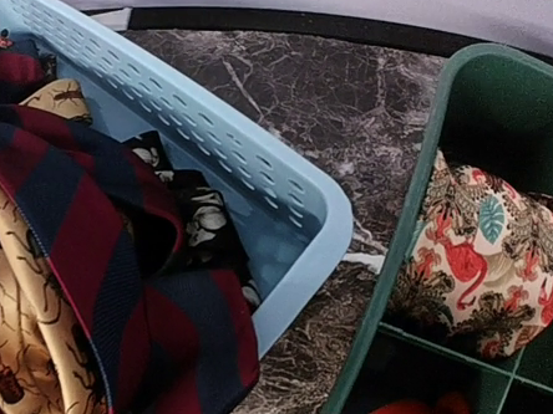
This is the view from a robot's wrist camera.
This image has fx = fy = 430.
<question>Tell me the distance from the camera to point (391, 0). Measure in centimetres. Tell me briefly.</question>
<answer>About 25 cm from the camera.</answer>
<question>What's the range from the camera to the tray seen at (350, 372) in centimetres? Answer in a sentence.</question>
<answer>I'd estimate 12 cm.</answer>
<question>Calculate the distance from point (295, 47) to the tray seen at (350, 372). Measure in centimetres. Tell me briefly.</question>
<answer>About 20 cm, straight-line.</answer>
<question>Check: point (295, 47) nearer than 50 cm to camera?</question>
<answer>yes</answer>
